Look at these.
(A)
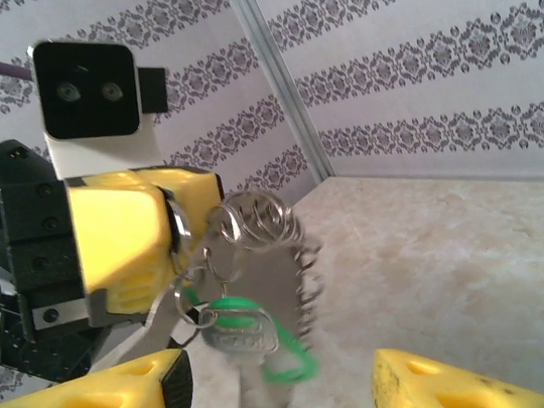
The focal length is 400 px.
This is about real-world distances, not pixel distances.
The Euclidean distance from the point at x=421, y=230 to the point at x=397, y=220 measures 0.060 metres.
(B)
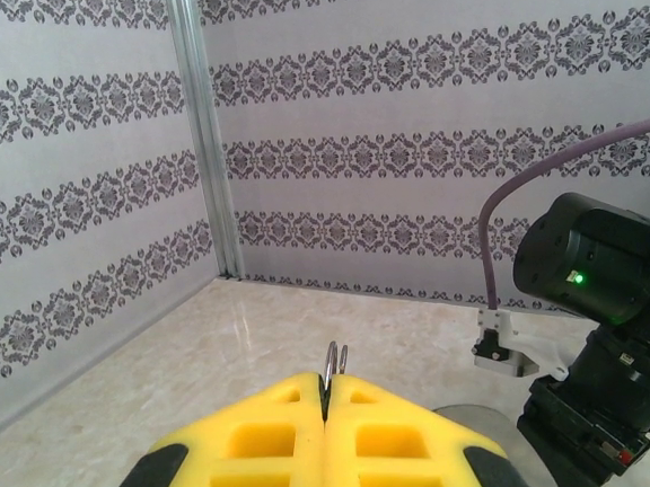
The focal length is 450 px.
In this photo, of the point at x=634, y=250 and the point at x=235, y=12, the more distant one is the point at x=235, y=12.
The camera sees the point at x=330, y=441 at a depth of 0.066 metres.
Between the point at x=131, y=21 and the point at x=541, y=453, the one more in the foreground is the point at x=541, y=453.
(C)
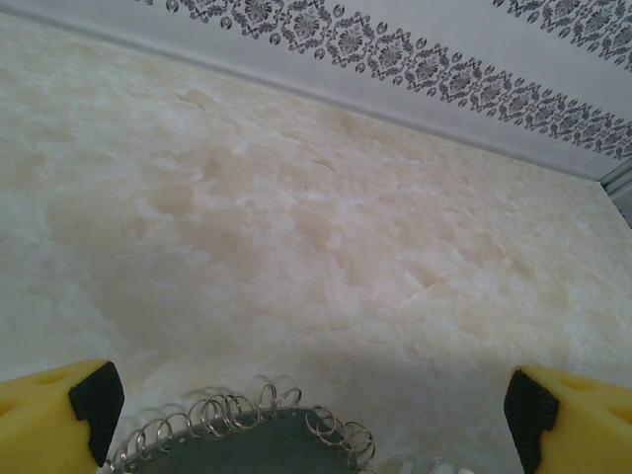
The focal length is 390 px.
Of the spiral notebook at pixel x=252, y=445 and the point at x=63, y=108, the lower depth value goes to the spiral notebook at pixel x=252, y=445.
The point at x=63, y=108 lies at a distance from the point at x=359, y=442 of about 0.376 metres.
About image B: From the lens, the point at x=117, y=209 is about 0.669 metres away.
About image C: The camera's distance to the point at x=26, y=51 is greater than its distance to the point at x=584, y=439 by 0.295 metres.
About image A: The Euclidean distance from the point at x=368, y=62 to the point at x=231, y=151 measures 0.341 metres.
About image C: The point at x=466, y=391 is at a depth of 0.346 metres.
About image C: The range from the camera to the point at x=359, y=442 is 0.282 metres.
